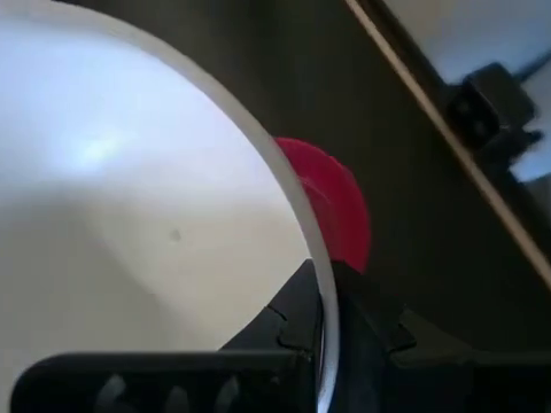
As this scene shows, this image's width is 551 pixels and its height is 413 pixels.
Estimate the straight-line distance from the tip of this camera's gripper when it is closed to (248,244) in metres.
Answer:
0.035

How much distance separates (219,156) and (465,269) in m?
0.210

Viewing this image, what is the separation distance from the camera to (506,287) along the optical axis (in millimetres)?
250

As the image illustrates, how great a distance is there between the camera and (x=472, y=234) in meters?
0.262

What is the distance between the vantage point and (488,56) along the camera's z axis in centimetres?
60.7

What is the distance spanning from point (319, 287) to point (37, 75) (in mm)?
105

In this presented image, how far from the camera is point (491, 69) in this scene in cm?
23.5

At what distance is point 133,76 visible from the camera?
0.115 m

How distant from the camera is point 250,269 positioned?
0.134 m

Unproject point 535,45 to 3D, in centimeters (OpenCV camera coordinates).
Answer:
(41.6, -25.8, 57.4)

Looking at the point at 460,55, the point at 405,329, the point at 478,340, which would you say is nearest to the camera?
the point at 405,329

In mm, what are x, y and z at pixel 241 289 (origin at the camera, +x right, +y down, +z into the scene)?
(-12, 31, 138)

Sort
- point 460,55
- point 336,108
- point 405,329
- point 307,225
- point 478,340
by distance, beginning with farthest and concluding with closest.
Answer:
1. point 460,55
2. point 336,108
3. point 478,340
4. point 307,225
5. point 405,329

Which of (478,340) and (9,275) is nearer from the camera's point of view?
(9,275)

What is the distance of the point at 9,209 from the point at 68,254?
0.085 ft

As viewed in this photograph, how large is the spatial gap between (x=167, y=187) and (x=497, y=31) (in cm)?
66.3

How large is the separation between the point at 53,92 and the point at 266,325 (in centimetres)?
10.5

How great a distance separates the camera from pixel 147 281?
0.507ft

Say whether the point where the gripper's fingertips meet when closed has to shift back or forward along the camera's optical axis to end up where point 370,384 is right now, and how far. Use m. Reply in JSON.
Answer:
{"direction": "back", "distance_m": 0.044}

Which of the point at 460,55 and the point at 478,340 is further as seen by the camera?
the point at 460,55

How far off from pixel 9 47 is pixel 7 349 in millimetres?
108

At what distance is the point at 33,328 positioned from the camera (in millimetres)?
146

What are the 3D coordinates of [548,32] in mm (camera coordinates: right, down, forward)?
(426, -271, 558)

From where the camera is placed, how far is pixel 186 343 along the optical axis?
14.8 cm

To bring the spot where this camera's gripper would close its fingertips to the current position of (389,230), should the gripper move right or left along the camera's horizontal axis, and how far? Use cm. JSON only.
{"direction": "right", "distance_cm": 6.9}

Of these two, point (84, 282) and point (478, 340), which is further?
point (478, 340)

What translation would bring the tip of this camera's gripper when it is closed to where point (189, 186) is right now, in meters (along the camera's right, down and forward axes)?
(-0.046, -0.027, 0.029)
